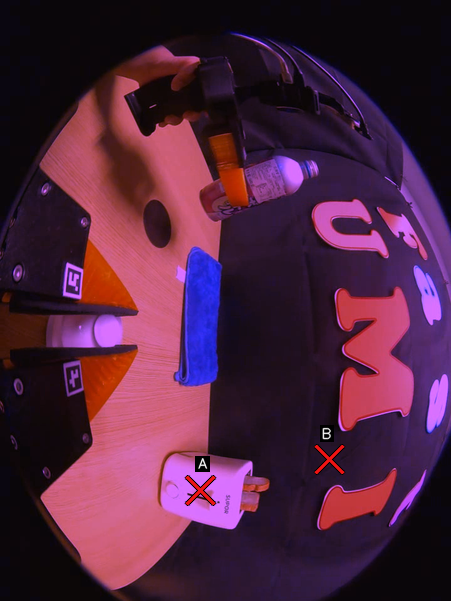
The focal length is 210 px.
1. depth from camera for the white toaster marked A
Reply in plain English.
About 20 cm.
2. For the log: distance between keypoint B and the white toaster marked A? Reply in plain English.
Around 35 cm, point to point.
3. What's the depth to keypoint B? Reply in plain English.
Approximately 29 cm.
